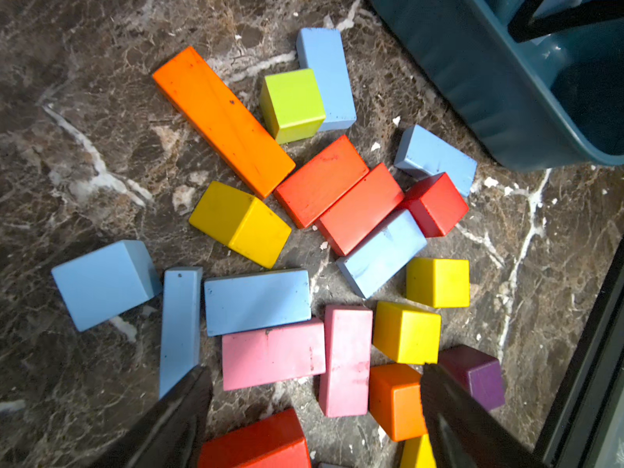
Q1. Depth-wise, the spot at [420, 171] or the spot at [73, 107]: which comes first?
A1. spot at [73, 107]

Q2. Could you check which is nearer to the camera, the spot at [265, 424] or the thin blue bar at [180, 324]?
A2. thin blue bar at [180, 324]

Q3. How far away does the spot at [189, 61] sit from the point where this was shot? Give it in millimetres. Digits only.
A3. 147

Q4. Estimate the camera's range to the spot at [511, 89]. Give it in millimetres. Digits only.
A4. 165

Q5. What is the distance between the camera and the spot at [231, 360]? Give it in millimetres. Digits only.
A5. 146

